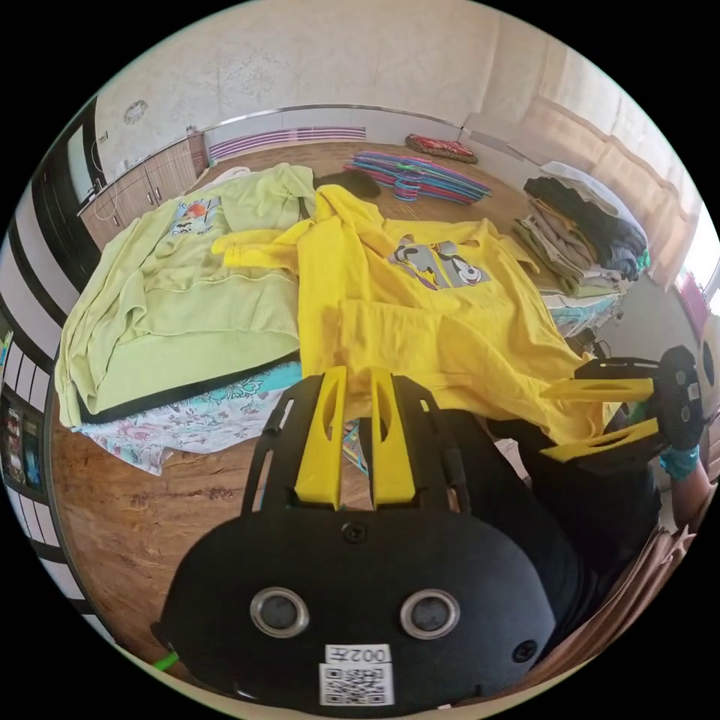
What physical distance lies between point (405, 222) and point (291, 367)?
0.380 metres

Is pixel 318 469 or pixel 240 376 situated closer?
pixel 318 469

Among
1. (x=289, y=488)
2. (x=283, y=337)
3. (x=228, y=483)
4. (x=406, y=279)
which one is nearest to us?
(x=289, y=488)

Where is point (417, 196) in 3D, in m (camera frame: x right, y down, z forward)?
(0.175, -0.547, 0.549)

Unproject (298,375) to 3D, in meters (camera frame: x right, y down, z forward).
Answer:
(-0.081, 0.013, 0.254)

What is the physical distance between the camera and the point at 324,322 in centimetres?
21.7

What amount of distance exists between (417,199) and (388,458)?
29.36 inches

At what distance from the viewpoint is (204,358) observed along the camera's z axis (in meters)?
0.220

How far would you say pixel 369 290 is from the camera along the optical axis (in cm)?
25.5

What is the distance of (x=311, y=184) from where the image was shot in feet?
1.319

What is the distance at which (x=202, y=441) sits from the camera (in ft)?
1.222

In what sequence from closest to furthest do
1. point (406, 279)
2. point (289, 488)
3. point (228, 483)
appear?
point (289, 488), point (406, 279), point (228, 483)

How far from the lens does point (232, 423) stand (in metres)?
0.344

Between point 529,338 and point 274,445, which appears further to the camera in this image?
point 529,338

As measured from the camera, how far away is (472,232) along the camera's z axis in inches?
14.78

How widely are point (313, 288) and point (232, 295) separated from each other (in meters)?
0.102

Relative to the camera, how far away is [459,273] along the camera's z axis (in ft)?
1.049

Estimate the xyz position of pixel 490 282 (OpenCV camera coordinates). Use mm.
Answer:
(230, -149, 326)

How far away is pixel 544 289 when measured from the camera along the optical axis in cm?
38.8

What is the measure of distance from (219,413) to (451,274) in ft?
1.462

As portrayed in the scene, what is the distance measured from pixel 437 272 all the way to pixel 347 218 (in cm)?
16.9

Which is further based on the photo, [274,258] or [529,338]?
[529,338]
